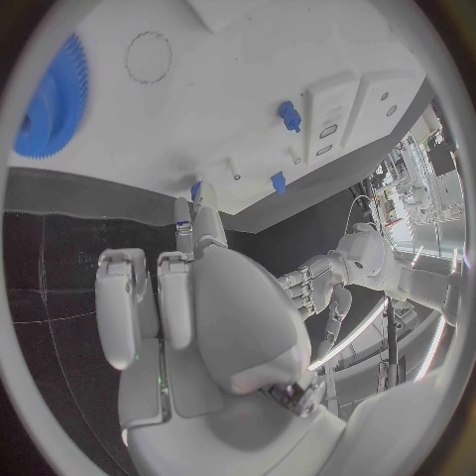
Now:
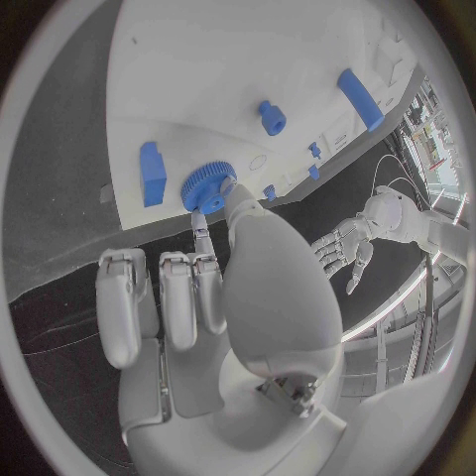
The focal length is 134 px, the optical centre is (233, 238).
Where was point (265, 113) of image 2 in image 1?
moved
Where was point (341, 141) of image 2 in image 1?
[332, 144]
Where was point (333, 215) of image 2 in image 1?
[290, 256]
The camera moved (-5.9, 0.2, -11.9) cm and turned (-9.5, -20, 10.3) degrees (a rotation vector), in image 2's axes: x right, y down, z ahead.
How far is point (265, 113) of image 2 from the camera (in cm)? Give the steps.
Same point in image 1: it moved, so can't triangulate
Depth by eye ~ 6.8 cm
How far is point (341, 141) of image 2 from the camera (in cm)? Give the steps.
Same point in image 1: (332, 144)
Lens distortion: too large to triangulate
Depth by eye ~ 18.6 cm
